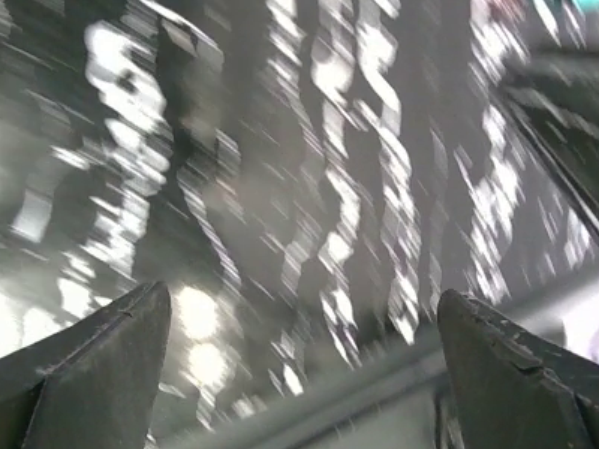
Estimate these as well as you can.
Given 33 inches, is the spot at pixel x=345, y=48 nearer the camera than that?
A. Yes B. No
A
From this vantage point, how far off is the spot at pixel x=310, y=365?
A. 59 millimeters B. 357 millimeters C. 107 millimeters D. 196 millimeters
B
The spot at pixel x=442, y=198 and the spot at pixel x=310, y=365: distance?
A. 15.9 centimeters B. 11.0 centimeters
A
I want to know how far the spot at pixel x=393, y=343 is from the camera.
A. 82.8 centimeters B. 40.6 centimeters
B
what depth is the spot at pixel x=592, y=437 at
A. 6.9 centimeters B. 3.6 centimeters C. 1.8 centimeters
A
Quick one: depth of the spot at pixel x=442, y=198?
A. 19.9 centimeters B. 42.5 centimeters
B
